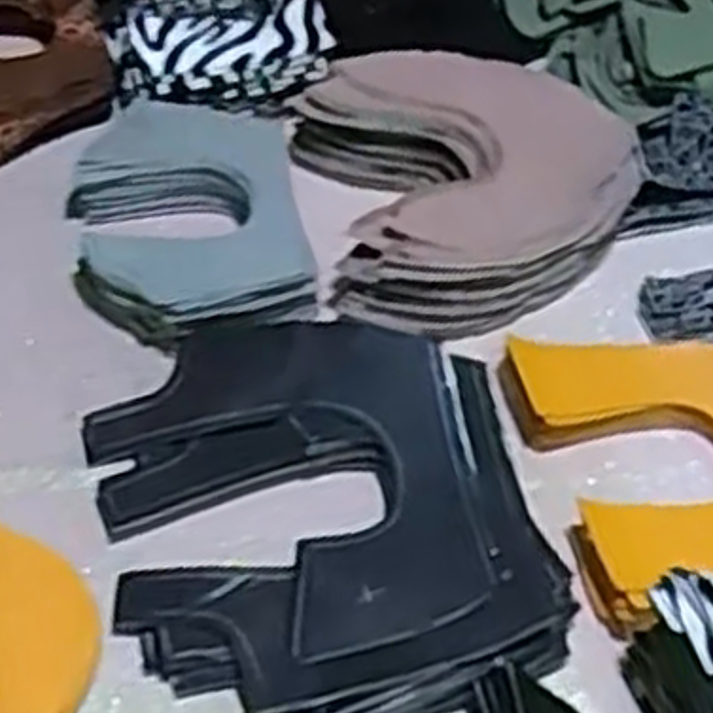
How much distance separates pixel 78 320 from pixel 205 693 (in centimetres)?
22.1

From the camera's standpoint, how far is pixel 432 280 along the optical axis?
0.694m

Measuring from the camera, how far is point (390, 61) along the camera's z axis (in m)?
0.786

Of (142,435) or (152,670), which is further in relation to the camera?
(142,435)

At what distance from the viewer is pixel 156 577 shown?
589 millimetres

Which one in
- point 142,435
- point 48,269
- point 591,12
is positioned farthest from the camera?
point 591,12

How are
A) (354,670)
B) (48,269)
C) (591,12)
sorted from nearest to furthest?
(354,670) → (48,269) → (591,12)

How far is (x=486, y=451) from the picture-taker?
24.92 inches

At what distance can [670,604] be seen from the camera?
54.8cm

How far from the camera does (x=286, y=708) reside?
551 mm

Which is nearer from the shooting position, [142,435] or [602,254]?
[142,435]

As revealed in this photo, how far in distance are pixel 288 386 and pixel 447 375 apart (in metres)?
0.077

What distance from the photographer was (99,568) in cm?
59.4

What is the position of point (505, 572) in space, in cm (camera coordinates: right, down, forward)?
(6.4, 9.2, 58.6)

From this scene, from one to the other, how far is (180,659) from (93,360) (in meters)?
0.173

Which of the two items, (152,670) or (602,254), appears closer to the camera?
(152,670)

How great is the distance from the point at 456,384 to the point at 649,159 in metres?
0.217

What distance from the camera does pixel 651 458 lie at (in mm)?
684

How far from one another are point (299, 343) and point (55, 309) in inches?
5.35

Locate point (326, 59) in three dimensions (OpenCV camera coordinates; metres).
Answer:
(-0.018, -0.177, 0.783)

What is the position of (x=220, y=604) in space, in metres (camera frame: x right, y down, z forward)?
(-0.058, 0.105, 0.581)

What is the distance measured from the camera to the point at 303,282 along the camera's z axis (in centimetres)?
68.4

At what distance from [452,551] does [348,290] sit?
16.4cm
